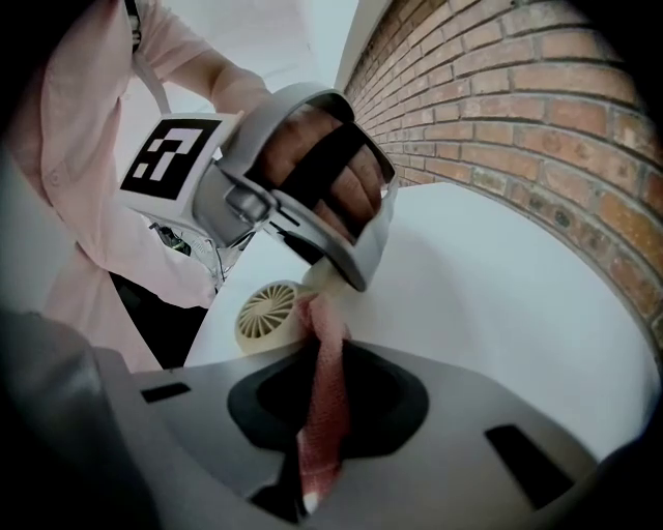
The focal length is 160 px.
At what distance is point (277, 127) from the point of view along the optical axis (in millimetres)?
76

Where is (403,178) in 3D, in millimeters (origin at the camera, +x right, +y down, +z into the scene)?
(363, -418, 692)

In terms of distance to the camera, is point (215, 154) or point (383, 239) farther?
point (383, 239)

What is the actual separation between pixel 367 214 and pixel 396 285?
0.295 ft

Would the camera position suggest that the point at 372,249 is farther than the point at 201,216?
Yes

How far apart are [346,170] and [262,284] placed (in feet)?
0.613

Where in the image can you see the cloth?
(329, 353)

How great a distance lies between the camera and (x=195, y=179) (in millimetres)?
66

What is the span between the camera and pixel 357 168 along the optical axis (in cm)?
10.3

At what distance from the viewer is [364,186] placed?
0.351ft

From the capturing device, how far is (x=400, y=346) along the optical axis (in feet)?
0.365

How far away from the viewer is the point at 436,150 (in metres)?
0.397

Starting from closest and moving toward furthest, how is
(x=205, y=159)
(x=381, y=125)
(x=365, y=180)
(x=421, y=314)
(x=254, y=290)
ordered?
(x=205, y=159)
(x=365, y=180)
(x=421, y=314)
(x=254, y=290)
(x=381, y=125)

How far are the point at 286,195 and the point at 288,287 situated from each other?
6.8cm

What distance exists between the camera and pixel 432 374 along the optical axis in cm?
8.0

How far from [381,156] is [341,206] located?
0.199 ft

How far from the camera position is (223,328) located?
6.37 inches

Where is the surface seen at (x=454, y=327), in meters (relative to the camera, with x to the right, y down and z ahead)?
(0.105, 0.057, 0.108)
